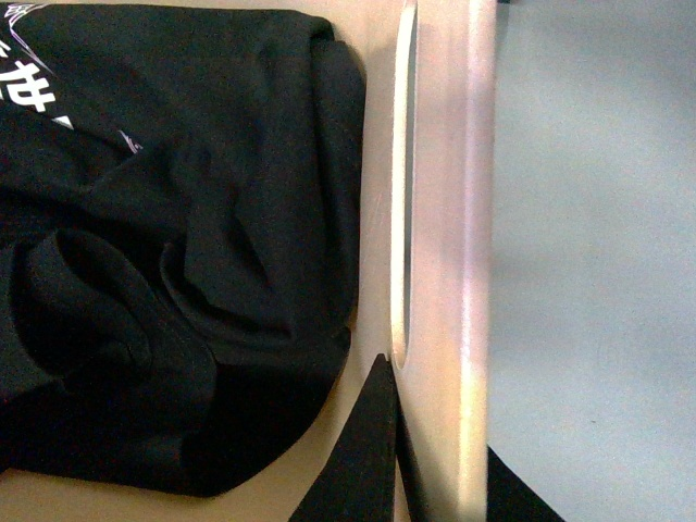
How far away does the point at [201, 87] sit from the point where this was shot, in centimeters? 20.7
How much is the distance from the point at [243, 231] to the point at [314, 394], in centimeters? 9.0
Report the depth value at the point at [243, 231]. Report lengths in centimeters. 20.3
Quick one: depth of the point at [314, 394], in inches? 8.7
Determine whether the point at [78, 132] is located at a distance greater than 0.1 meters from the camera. Yes
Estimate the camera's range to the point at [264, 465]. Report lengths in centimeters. 21.6
